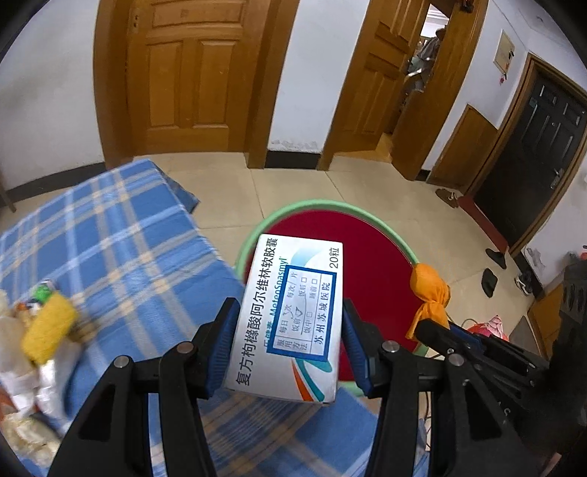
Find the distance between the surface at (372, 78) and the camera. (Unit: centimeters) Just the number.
132.9
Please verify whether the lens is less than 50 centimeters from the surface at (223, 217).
nope
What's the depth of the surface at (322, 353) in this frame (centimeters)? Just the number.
9.1
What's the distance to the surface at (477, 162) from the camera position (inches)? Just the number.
68.1
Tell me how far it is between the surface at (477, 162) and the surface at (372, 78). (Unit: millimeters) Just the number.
1446
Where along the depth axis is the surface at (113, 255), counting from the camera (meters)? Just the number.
0.176
